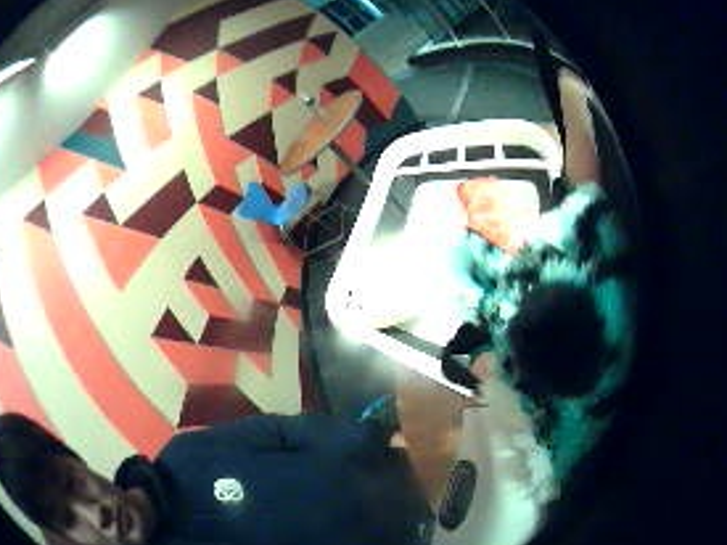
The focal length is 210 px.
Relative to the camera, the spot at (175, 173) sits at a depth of 121.3 centimeters.
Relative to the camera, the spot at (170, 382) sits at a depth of 68.1 centimeters.
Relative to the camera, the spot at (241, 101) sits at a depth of 143.0 centimeters.
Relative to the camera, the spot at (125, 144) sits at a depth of 71.1 centimeters.
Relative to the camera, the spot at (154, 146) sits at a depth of 95.8 centimeters.
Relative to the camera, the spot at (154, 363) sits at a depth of 64.8 centimeters.
